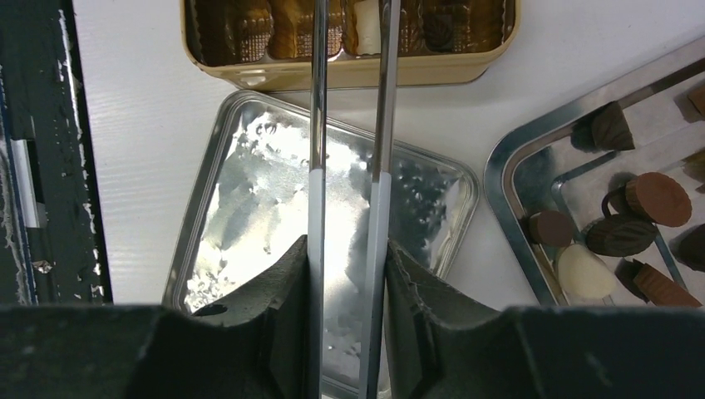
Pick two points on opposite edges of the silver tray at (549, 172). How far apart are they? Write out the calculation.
True size ≈ 12.5 cm
Opposite edges: (485, 171), (686, 171)
Apparent size = 686 - 485 = 201 px
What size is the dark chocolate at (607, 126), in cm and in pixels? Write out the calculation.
True size ≈ 2.6 cm
Opposite edges: (601, 110), (617, 149)
Apparent size = √((617 - 601)² + (149 - 110)²) = 42 px
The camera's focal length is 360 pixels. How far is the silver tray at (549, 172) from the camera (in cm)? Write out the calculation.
Distance from the camera = focal length · true size / apparent size = 360 · 12.5 / 201 = 22.4 cm
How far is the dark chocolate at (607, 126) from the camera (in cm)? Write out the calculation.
Distance from the camera = focal length · true size / apparent size = 360 · 2.6 / 42 = 22.3 cm
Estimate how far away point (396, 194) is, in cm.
24.5
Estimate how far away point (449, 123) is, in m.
0.240
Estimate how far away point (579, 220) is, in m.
0.234
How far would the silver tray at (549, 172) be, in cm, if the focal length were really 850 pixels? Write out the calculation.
Distance from the camera = focal length · true size / apparent size = 850 · 12.5 / 201 = 52.9 cm
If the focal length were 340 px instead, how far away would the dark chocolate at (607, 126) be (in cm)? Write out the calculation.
Distance from the camera = focal length · true size / apparent size = 340 · 2.6 / 42 = 21.0 cm
